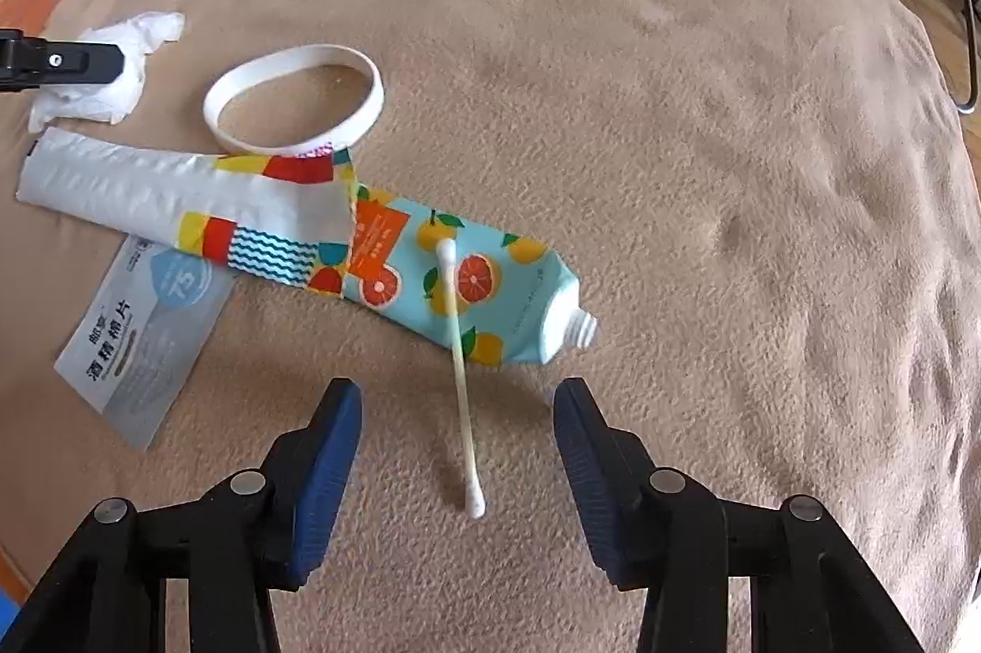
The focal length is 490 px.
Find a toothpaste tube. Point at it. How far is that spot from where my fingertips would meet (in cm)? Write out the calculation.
Where the fingertips would meet: pixel (461, 399), depth ~ 12.9 cm
Toothpaste tube: pixel (517, 298), depth ~ 12.9 cm
Forward = object depth - fingertip depth = 12.9 - 12.9 = 0.0 cm
Right of the fingertips ~ 1.5 cm
Down from the fingertips ~ -2.8 cm
Total distance = sqrt(forward**2 + right**2 + down**2) = sqrt(0.0**2 + 1.5**2 + (-2.8)**2) = 3.2 cm
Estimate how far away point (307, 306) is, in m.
0.141
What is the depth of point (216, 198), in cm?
14.5
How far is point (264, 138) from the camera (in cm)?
16.9
